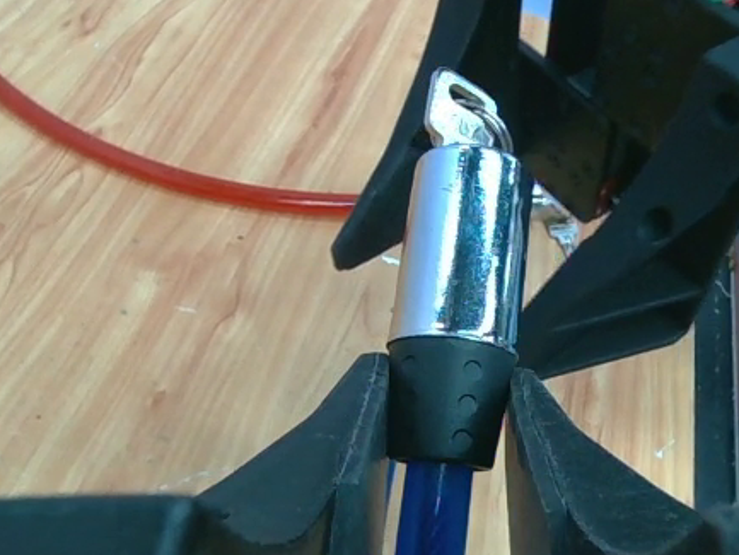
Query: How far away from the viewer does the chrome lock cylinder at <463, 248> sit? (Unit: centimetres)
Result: 13.5
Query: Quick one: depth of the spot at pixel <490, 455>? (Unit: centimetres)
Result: 13.0
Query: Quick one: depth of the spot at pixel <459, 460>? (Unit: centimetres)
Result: 12.7
